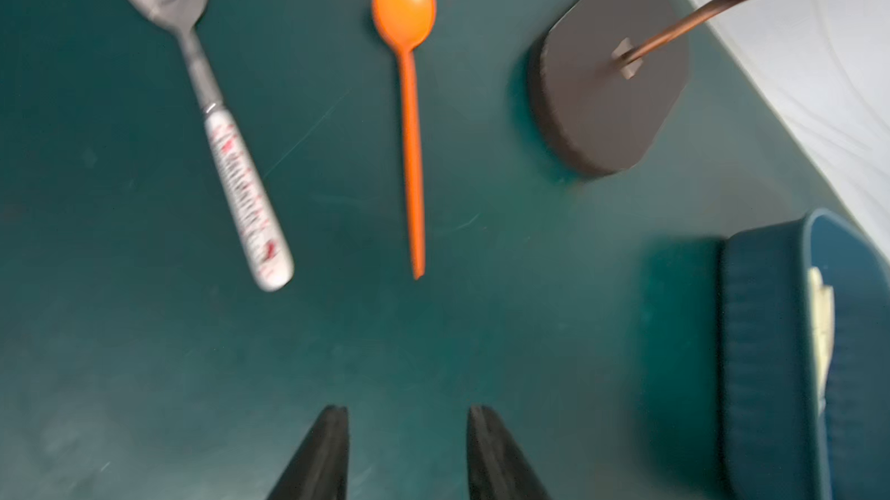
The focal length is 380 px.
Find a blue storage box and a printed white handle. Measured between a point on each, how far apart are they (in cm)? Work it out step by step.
Blue storage box: at (824, 472), depth ≈ 23.5 cm
Printed white handle: at (249, 204), depth ≈ 17.2 cm
Difference across the image ≈ 36.7 cm
Depth difference = 23.5 - 17.2 = 6.3 cm
Straight-line distance = √(difference across the image² + depth difference²) = √(36.7² + 6.3²) = 37.2 cm
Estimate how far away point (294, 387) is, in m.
0.177
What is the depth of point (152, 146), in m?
0.171
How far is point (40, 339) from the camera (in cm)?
14.3
